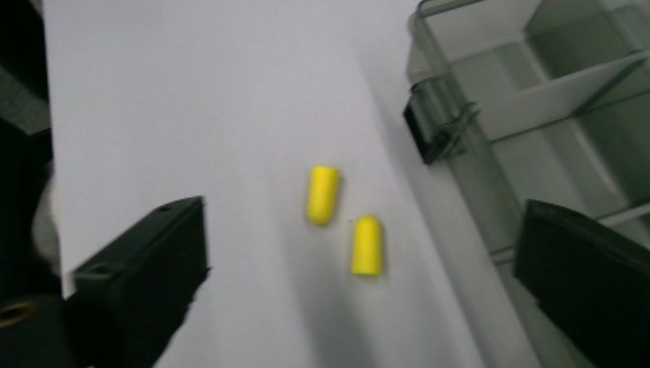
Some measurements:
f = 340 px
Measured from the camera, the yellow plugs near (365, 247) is 0.14 m away.
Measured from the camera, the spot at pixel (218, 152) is 0.17 m away.
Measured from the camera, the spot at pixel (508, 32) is 0.16 m away.
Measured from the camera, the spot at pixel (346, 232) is 0.15 m away.
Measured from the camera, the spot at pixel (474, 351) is 0.13 m away.
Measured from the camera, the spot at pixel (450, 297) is 0.14 m away.
